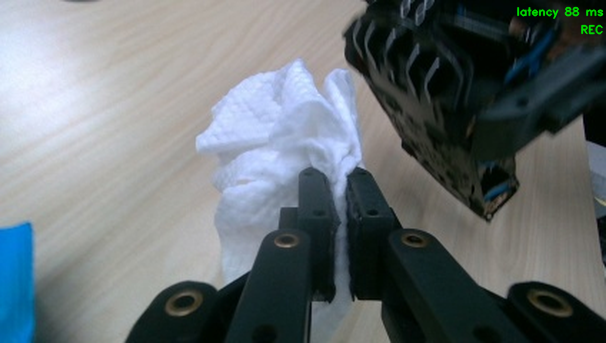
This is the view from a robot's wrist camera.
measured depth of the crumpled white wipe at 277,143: 108 millimetres.
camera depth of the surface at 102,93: 230 millimetres.
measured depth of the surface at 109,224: 174 millimetres.
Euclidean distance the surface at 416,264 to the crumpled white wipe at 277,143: 63 millimetres.
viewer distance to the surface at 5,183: 176 millimetres.
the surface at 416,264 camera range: 61 millimetres.
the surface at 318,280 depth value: 78 millimetres.
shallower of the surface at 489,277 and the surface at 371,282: The surface at 371,282.
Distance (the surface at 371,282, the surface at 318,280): 13 millimetres.
